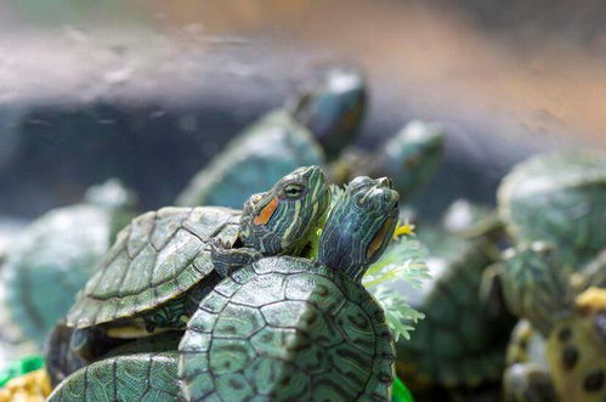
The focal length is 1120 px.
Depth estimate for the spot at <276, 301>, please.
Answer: approximately 24.8 cm
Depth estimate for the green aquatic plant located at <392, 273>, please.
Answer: approximately 29.2 cm
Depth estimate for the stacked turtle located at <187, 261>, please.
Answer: approximately 26.7 cm
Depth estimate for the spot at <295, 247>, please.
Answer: approximately 26.6 cm
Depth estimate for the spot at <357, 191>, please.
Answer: approximately 25.3 cm
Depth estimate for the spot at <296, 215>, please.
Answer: approximately 25.8 cm
